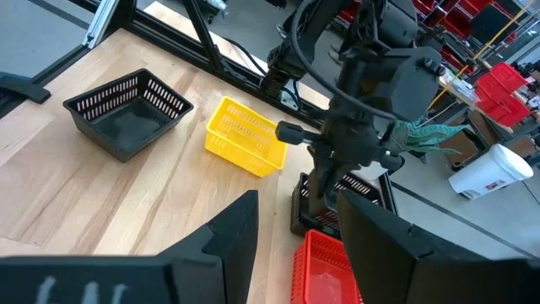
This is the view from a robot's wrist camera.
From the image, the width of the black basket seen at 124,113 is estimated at 0.150 meters.
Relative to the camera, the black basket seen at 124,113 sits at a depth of 0.458 meters.
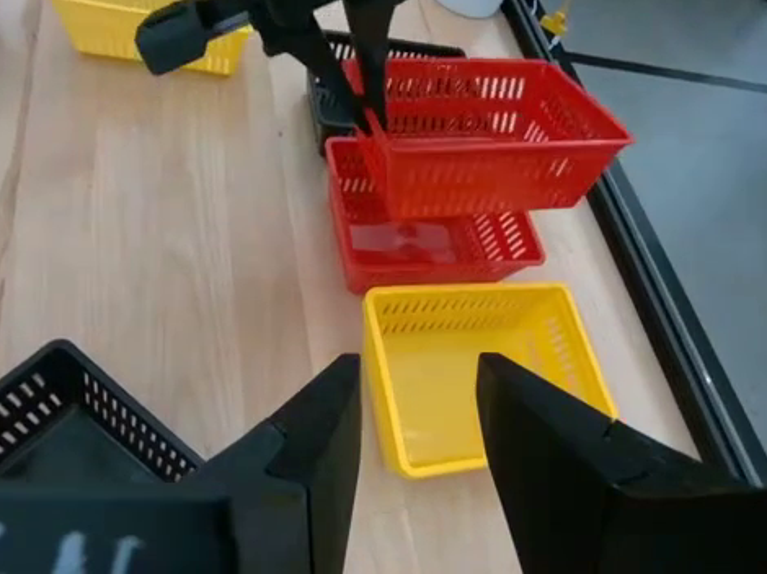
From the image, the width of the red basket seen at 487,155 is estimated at 0.159 meters.
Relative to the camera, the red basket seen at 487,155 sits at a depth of 0.286 meters.
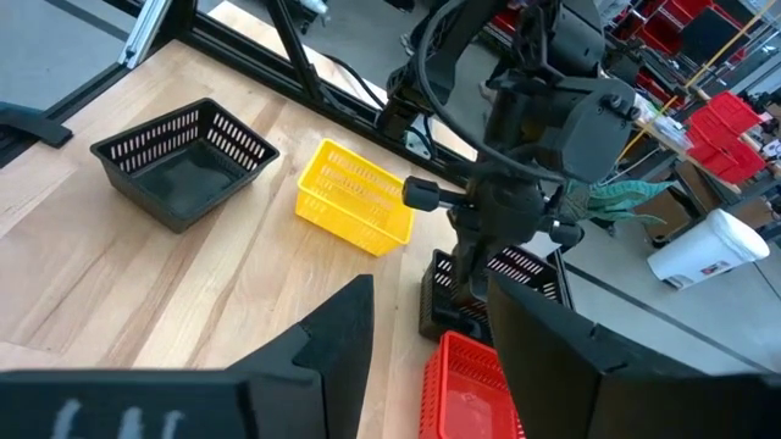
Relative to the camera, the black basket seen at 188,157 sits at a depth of 0.469 meters.
